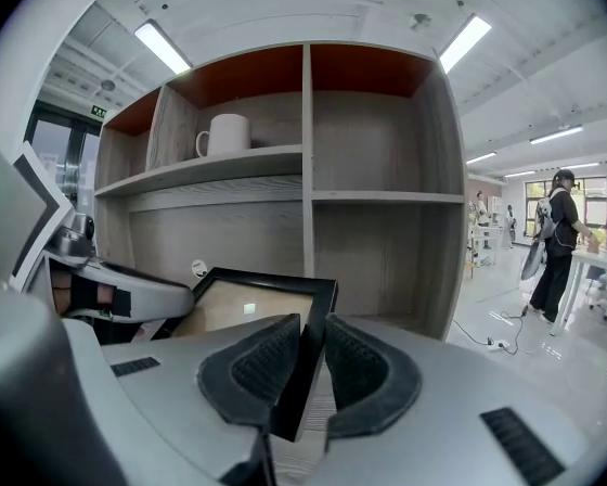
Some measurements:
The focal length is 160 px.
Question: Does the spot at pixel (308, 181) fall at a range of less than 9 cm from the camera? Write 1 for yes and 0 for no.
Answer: 0

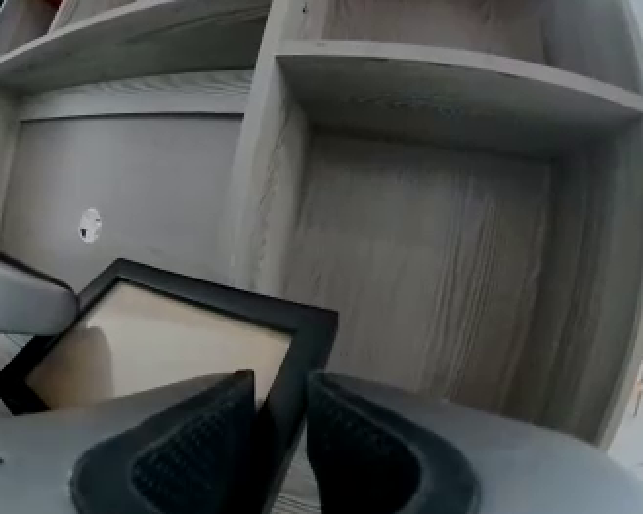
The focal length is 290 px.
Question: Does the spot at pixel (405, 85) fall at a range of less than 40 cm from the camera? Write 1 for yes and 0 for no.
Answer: 1

